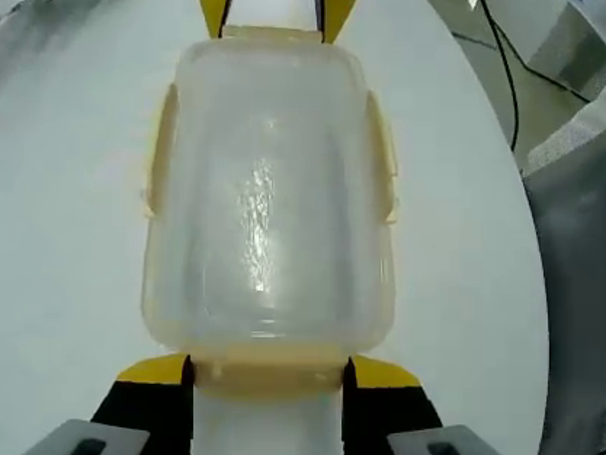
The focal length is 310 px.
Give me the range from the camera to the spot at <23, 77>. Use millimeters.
The depth is 239 millimeters.
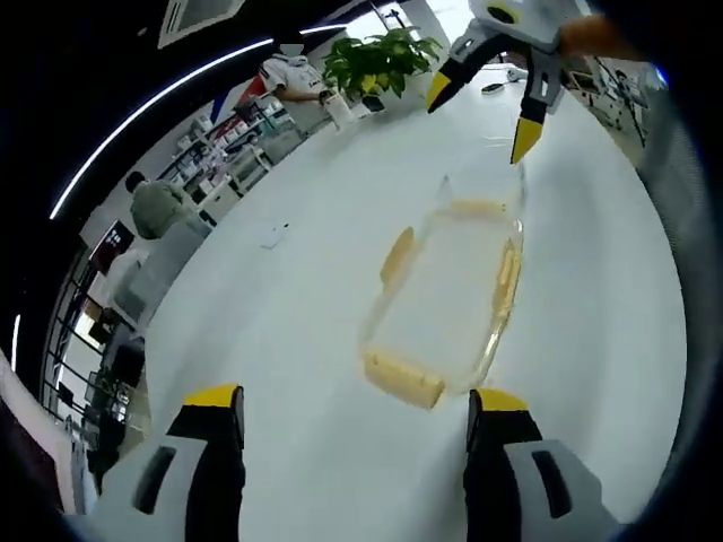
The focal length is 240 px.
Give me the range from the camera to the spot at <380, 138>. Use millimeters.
The depth is 530 millimeters.
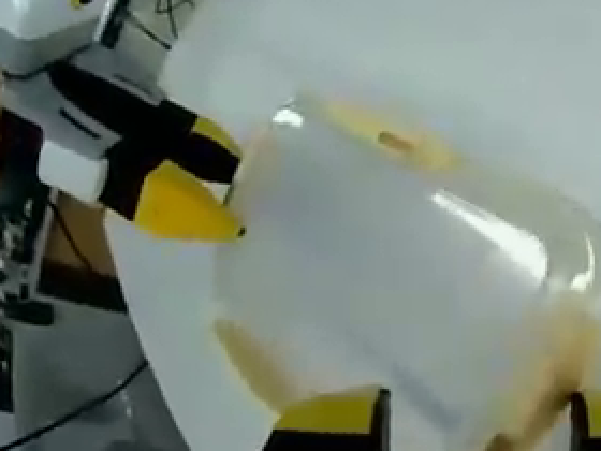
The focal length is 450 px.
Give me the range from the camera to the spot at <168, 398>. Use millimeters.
The depth is 427 millimeters.
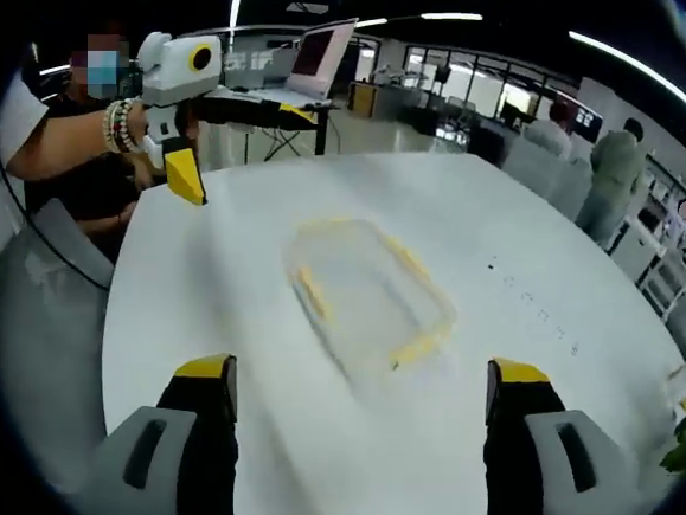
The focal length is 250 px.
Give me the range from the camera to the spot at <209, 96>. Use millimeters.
The depth is 193 millimeters.
